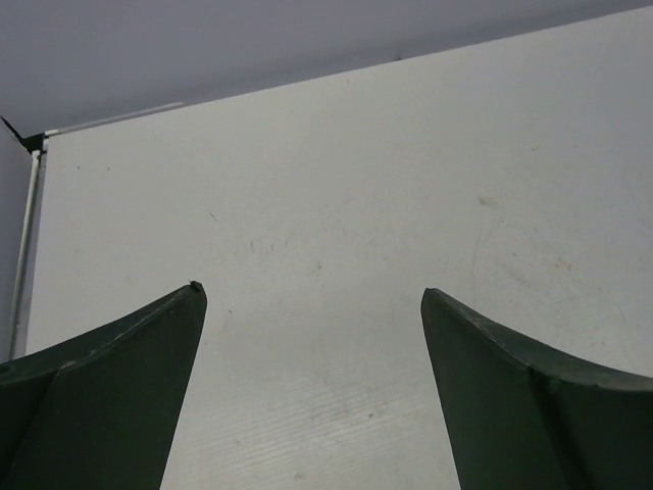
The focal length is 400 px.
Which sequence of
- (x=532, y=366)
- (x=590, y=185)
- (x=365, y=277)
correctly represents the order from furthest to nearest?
(x=590, y=185) > (x=365, y=277) > (x=532, y=366)

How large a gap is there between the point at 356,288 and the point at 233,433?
0.17 meters

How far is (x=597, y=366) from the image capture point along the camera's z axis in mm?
78

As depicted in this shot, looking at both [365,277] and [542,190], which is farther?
[542,190]

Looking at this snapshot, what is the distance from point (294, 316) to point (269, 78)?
0.35 meters

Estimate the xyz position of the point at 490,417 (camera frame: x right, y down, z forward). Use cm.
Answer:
(3.7, 3.7, 8.8)

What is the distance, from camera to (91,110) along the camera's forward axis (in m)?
0.52

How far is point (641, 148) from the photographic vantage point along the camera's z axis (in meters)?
0.46

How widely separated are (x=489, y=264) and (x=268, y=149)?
280 millimetres

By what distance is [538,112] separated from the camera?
0.49 metres

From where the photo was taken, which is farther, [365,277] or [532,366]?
[365,277]

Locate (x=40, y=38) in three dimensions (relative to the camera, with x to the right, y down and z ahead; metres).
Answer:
(-0.313, -0.233, 0.437)

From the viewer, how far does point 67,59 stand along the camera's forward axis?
464mm

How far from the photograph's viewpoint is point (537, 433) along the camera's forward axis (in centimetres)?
6.8

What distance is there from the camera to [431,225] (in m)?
0.42

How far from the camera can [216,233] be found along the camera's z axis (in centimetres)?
42.5

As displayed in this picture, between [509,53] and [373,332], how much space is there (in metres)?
0.45

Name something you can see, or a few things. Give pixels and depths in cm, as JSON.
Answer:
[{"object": "thin metal strip", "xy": [24, 245], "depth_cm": 44.4}]
